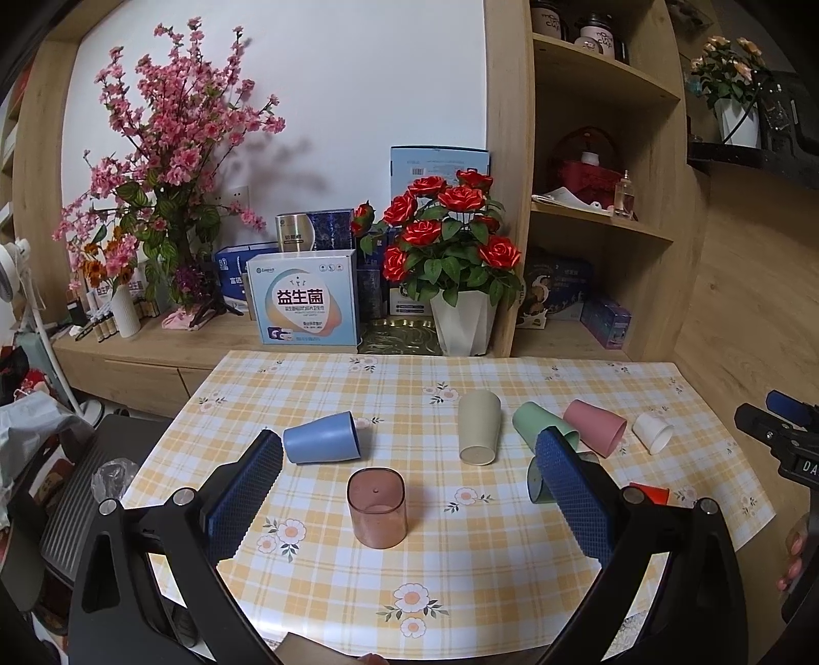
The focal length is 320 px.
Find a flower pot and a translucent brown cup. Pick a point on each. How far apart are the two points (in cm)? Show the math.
Flower pot: at (465, 326), depth ~ 69.0 cm
Translucent brown cup: at (376, 492), depth ~ 30.7 cm
Difference in the image plane ~ 25.0 cm
Depth difference = 69.0 - 30.7 = 38.3 cm
Straight-line distance = sqrt(difference in the image plane**2 + depth difference**2) = sqrt(25.0**2 + 38.3**2) = 45.7 cm
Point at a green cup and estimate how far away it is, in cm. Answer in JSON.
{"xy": [530, 419], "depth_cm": 45.9}
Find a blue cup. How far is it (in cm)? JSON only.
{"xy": [331, 437], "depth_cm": 41.5}
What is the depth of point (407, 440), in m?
0.491
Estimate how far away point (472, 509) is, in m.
0.373
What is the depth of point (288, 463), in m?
0.434
